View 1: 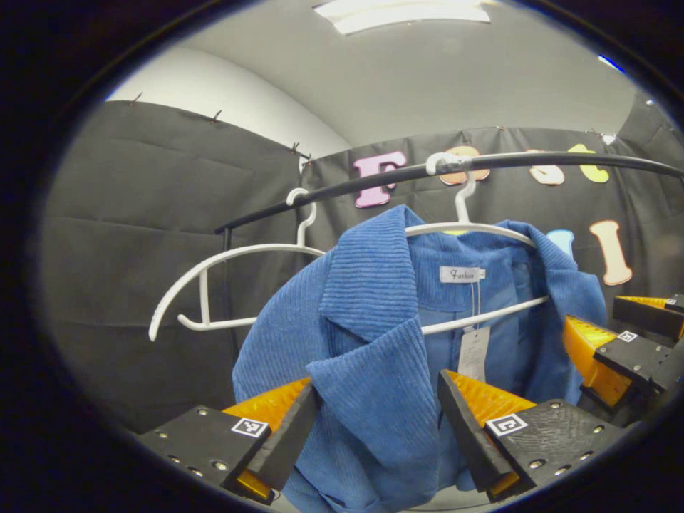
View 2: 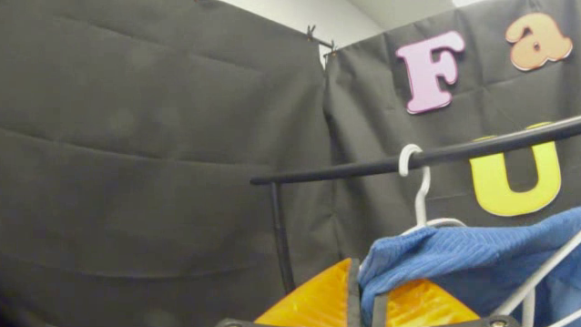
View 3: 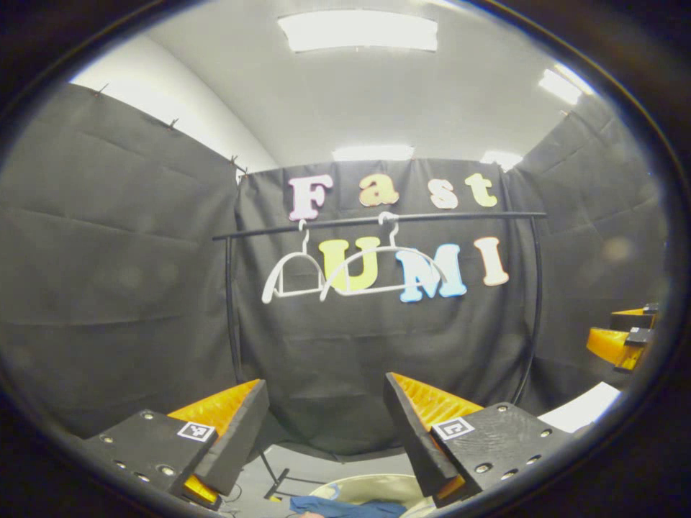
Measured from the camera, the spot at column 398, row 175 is 121 cm away.
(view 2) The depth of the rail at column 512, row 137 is 20 cm.
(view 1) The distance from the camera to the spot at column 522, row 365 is 20 cm.
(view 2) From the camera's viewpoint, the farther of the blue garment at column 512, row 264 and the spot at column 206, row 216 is the spot at column 206, row 216.
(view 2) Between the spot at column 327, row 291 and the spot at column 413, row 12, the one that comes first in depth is the spot at column 327, row 291.
